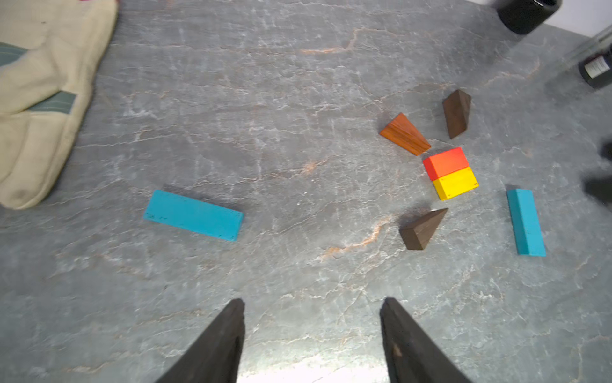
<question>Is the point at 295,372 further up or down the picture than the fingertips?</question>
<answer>down</answer>
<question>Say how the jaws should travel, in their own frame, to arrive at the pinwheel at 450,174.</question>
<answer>right: 19.7 centimetres, then down: 3.0 centimetres, then forward: 21.2 centimetres</answer>
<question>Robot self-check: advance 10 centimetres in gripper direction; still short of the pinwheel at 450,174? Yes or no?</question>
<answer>yes</answer>
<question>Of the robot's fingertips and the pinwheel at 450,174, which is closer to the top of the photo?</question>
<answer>the pinwheel at 450,174</answer>
